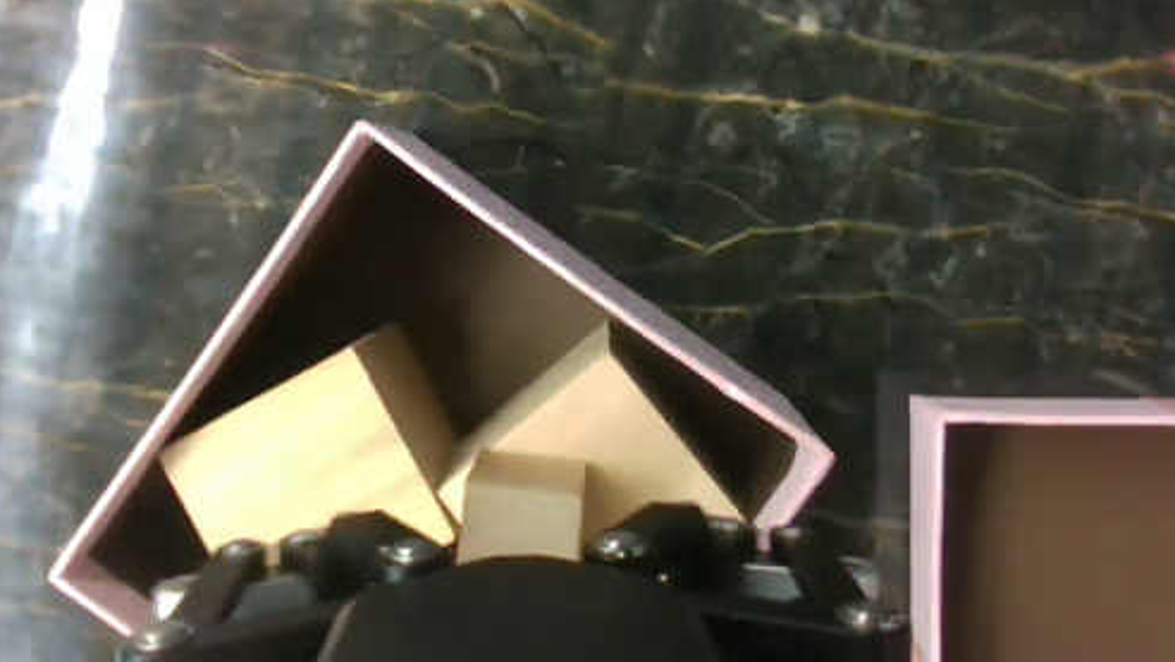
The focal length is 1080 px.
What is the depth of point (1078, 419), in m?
0.306
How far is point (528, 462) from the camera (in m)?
0.278
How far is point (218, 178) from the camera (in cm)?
35.0
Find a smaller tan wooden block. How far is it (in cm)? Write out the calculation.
Position in the image: (340, 443)
Edge pixels: (208, 547), (444, 421)
Size in the image = √((444 − 208)² + (547 − 421)²) = 268 px
True size ≈ 7.5 cm
Distance = focal length × true size / size in the image = 1080 × 7.5 / 268 = 30.2 cm
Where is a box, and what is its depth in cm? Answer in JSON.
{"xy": [409, 252], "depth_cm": 34.5}
